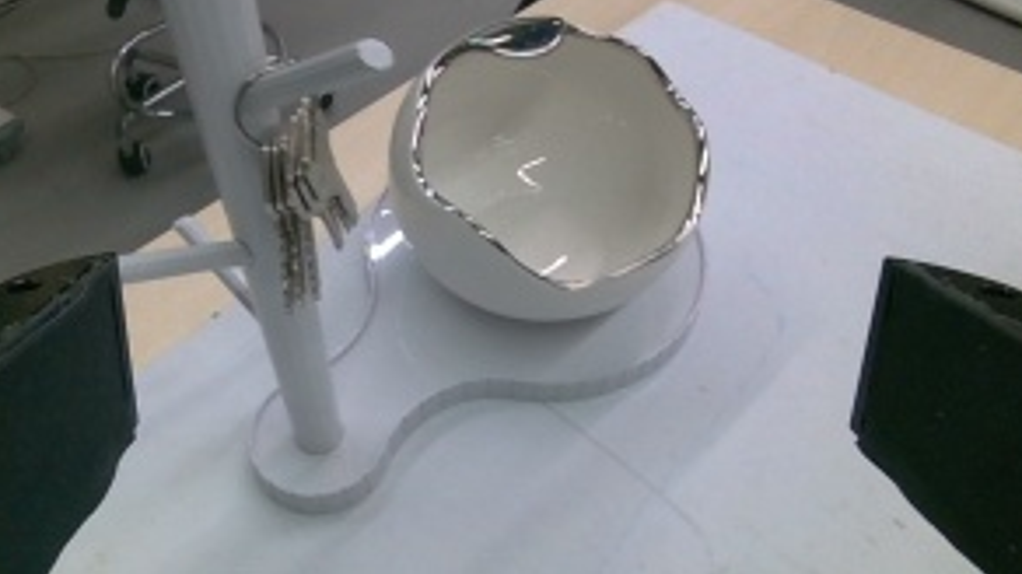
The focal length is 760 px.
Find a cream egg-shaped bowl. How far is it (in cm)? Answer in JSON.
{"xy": [547, 134], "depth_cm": 36.4}
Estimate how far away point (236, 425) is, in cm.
33.1
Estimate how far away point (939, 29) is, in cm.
164.9
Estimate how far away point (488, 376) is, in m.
0.329
